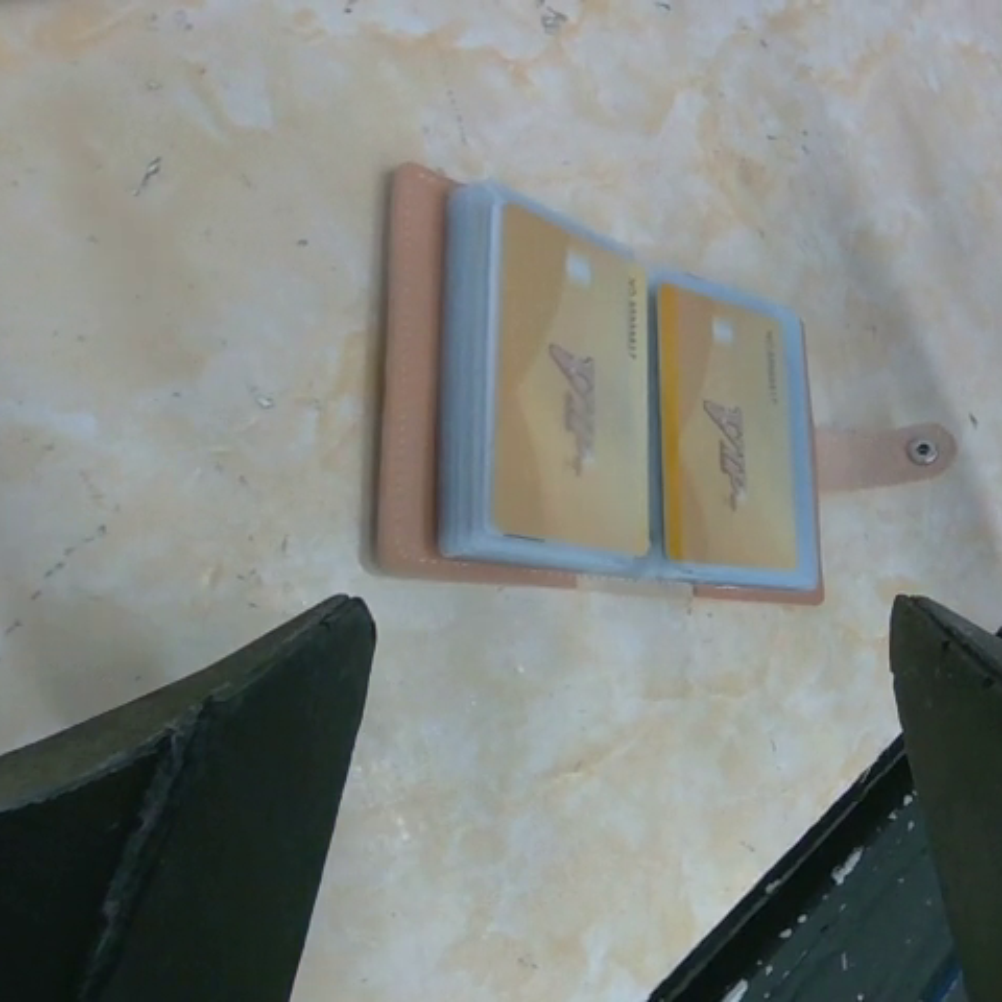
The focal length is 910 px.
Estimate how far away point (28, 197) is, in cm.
17.5
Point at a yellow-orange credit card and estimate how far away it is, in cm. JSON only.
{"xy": [719, 339], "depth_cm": 28.4}
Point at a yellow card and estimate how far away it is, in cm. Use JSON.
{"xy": [570, 366], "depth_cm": 23.5}
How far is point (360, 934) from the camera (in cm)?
19.1
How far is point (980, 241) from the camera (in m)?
0.441
